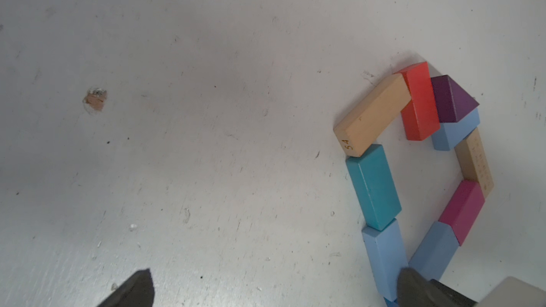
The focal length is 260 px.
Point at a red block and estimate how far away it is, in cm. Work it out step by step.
Position in the image: (420, 116)
Edge pixels: (409, 66), (424, 139)
Apparent size = √((424 − 409)² + (139 − 66)²) = 75 px
Actual size ≈ 6.4 cm
Distance = focal length × actual size / apparent size = 260 × 6.4 / 75 = 22.2 cm
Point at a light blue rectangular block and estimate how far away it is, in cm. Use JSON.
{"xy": [450, 133], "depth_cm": 25.2}
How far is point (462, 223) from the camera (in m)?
0.263
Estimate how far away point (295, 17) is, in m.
0.191
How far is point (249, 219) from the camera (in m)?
0.175
